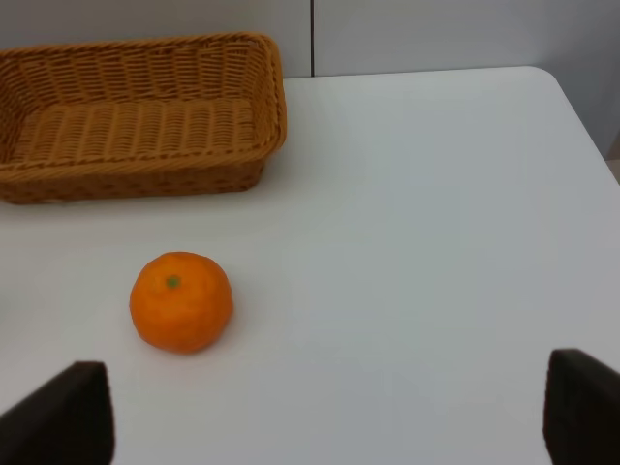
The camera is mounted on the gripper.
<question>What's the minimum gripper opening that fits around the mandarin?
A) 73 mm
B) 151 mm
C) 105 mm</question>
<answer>A</answer>
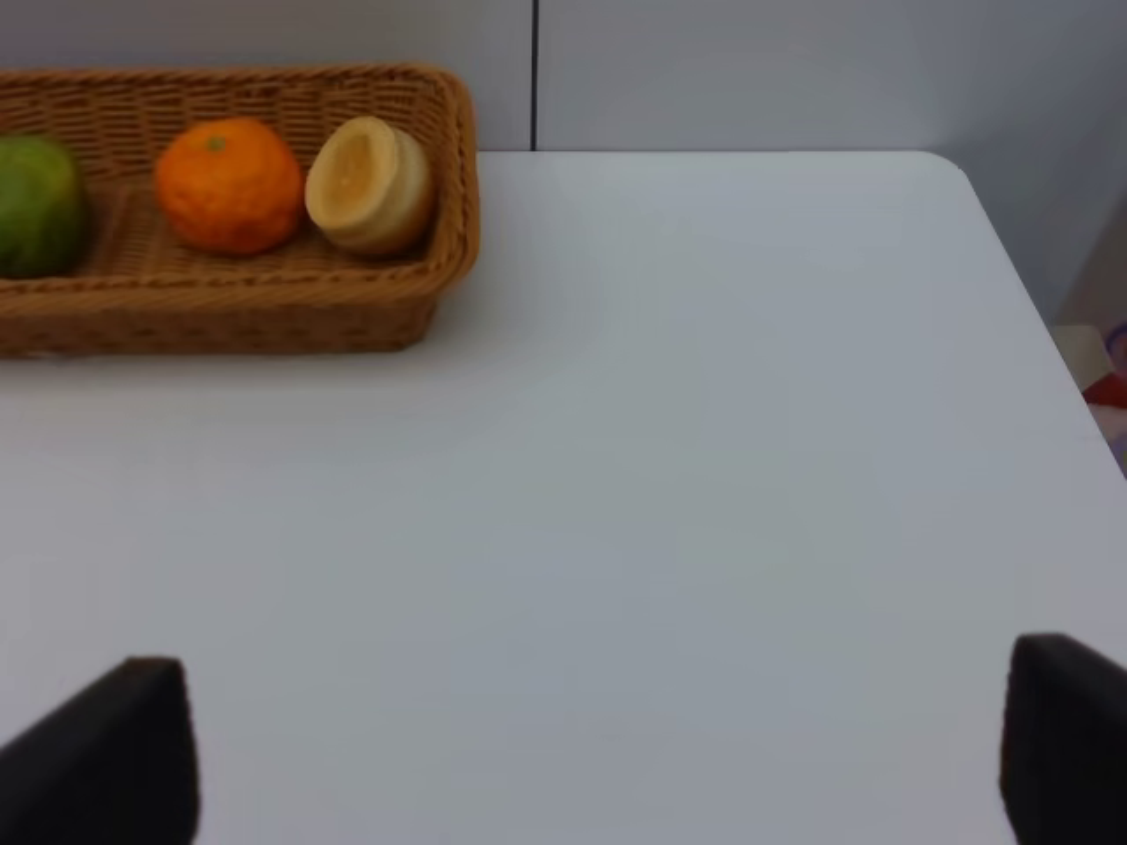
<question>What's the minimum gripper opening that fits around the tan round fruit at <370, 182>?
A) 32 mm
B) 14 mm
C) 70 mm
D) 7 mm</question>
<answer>C</answer>
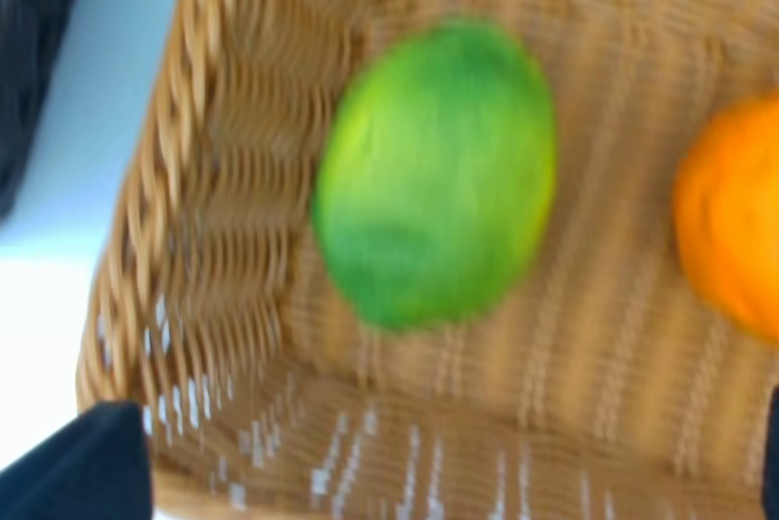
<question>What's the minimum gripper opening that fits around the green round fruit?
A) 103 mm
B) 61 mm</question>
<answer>B</answer>
